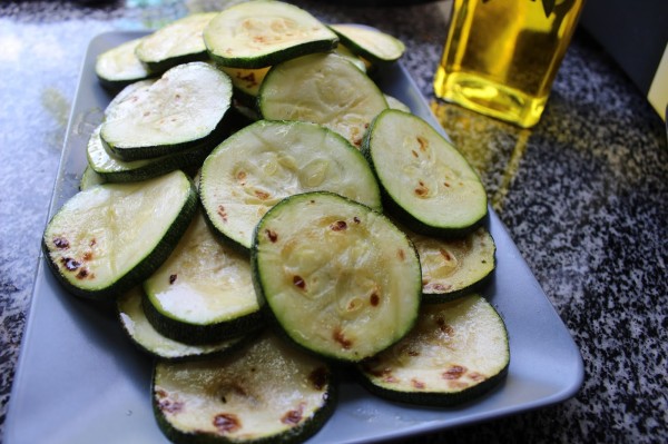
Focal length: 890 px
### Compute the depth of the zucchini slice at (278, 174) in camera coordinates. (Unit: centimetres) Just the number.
31.2

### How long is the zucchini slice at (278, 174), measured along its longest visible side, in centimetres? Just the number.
5.7

